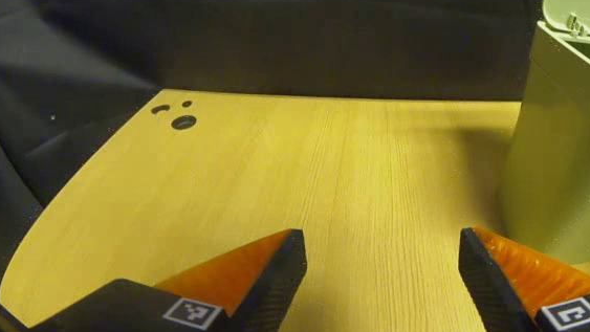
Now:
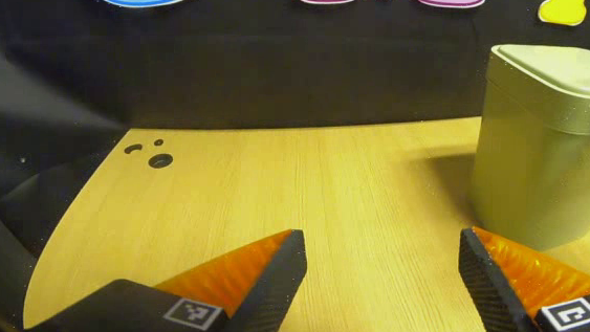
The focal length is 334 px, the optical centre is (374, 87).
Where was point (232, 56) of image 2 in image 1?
[261, 19]
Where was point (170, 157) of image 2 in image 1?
[194, 119]
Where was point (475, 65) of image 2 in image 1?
[524, 42]
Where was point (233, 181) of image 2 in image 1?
[251, 148]
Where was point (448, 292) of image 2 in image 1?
[445, 297]
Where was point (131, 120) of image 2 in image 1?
[163, 81]
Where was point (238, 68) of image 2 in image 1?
[267, 32]
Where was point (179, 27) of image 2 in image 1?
out of view
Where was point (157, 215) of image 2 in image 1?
[169, 177]
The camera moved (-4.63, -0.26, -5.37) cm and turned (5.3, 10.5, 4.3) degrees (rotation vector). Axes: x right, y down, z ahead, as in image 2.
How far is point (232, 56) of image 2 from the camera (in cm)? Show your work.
In image 1: (261, 19)
Lens distortion: too large to triangulate
Estimated depth ≈ 57.4 cm
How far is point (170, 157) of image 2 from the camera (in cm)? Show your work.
In image 1: (194, 119)
Lens distortion: too large to triangulate
Estimated depth ≈ 58.6 cm
